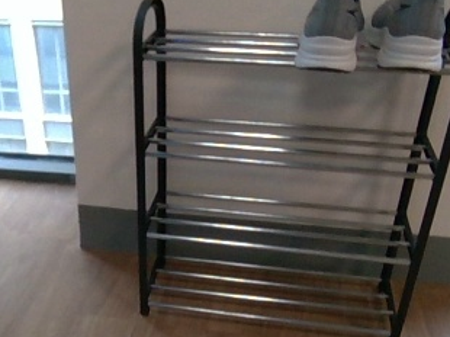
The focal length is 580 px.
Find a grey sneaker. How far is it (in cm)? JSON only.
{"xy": [333, 26], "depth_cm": 75.1}
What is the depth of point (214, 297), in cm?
116.9
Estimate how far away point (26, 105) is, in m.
1.77
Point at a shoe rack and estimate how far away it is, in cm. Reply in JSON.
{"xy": [217, 262], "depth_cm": 128.0}
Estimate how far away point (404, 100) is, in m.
1.05
